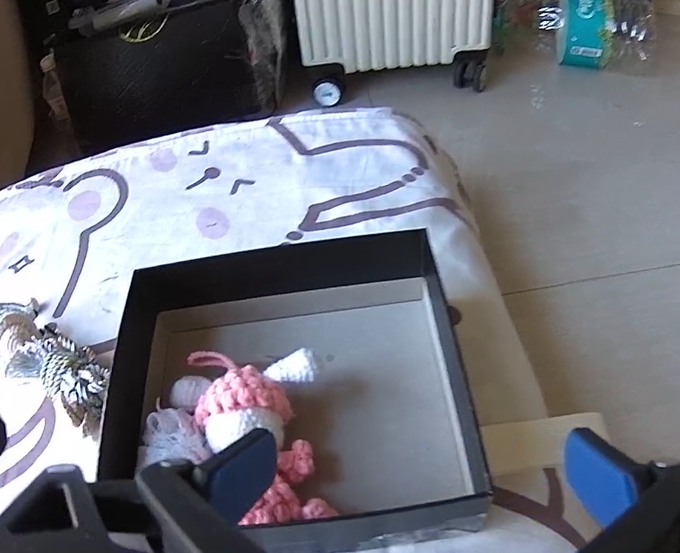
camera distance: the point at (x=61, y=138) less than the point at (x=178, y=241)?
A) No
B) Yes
A

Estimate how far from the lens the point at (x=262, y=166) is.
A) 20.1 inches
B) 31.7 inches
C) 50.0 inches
A

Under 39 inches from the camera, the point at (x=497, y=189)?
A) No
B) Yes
B

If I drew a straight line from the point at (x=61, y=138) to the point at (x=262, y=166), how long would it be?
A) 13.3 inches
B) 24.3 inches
B

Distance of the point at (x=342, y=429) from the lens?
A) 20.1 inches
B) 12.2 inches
B

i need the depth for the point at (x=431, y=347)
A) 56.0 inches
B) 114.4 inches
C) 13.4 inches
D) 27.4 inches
C

